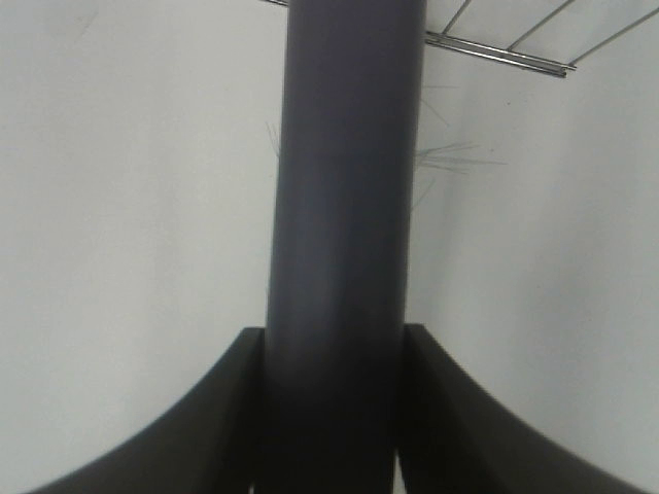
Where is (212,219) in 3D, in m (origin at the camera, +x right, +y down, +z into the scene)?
(-0.067, -0.005, 0.294)

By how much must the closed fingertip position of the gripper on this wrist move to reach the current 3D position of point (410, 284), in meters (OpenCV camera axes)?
(0.048, 0.002, 0.187)

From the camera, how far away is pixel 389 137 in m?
0.10

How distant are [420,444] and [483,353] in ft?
0.75

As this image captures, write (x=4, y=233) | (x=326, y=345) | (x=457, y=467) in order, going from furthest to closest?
(x=4, y=233), (x=326, y=345), (x=457, y=467)

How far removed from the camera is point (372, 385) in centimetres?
9.9

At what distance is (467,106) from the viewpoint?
307 millimetres

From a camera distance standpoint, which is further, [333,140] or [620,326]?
[620,326]

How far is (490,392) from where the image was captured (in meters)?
0.32

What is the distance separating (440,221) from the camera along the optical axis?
12.15 inches

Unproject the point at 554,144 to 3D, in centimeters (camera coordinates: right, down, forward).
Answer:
(13.6, -5.1, 31.5)

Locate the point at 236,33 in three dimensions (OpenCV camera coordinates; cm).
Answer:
(-5.3, -11.1, 29.3)

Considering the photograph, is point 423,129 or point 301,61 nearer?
point 301,61

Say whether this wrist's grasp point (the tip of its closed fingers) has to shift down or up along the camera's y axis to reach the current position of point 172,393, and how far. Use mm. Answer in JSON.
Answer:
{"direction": "down", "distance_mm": 63}

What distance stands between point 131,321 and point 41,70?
5.73 inches

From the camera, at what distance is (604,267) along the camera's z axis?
0.32 metres

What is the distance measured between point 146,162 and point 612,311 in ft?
0.96

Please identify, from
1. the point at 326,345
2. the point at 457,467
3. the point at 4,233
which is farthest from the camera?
the point at 4,233

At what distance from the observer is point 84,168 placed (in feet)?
0.94

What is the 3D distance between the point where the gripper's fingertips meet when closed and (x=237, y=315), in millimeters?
186

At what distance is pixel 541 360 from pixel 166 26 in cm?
29.4

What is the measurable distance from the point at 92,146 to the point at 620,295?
12.76 inches

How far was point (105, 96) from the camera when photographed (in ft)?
0.94

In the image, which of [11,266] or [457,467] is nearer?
[457,467]

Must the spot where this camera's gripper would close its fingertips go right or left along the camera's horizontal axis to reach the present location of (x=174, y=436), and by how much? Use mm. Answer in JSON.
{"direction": "left", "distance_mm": 22}

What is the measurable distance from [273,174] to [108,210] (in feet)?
0.31

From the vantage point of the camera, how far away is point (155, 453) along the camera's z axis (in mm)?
69
